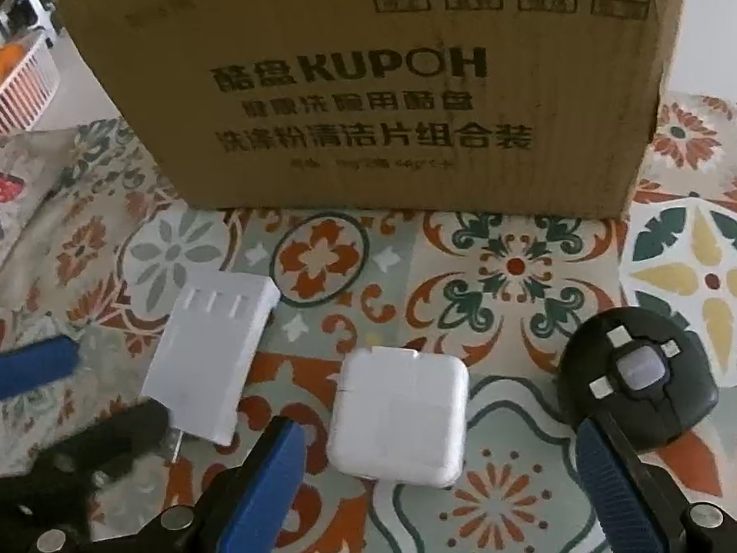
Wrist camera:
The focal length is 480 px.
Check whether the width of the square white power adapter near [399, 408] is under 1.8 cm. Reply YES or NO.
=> NO
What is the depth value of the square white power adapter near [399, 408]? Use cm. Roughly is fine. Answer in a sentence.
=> Relative to the camera, the square white power adapter near [399, 408] sits at a depth of 15 cm.
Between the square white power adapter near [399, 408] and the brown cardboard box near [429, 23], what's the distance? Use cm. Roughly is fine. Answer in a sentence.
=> In the real scene, the square white power adapter near [399, 408] and the brown cardboard box near [429, 23] are separated by 12 cm, point to point.
